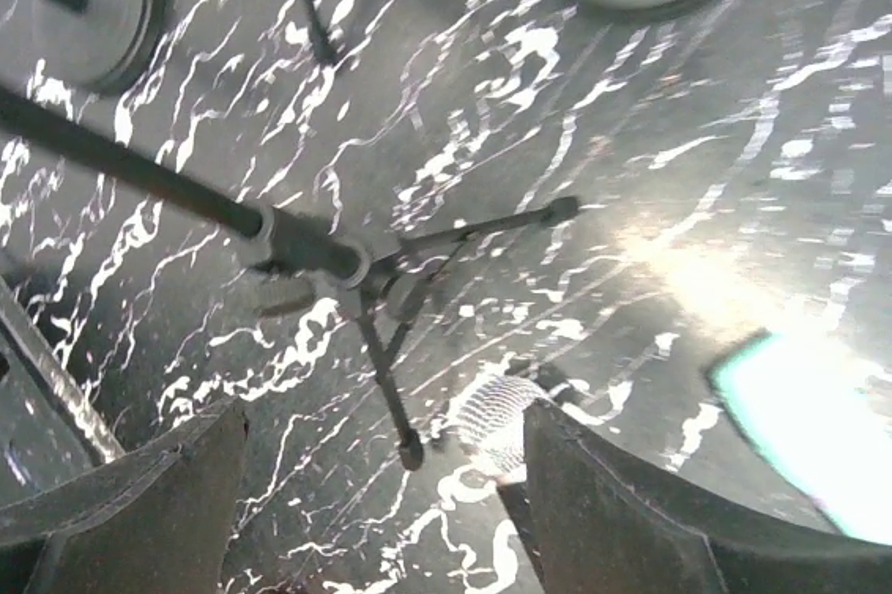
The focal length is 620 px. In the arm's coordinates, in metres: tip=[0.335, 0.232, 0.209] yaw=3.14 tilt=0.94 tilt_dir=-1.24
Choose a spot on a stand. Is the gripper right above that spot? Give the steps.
Stand: pixel (309, 241)
Where the gripper would land: (537, 369)
Error right in the image ≈ -0.055 m
Error up in the image ≈ 0.052 m
Image right, in the arm's axes = (cos(yaw), sin(yaw)) = (cos(3.14), sin(3.14)) = (-1.000, 0.002)
Image up, in the arm's axes = (-sin(yaw), cos(yaw)) = (-0.002, -1.000)
Move = error right × image right + error up × image up = -0.055 × (-1.000, 0.002) + 0.052 × (-0.002, -1.000) = (0.055, -0.052) m
Target = tip + move = (0.335, 0.232) + (0.055, -0.052) = (0.390, 0.180) m
Distance to move = √(0.055² + (-0.052)²) = 0.076 m
Lined up (within 0.02 m)? 0.076 ≥ 0.02, so no
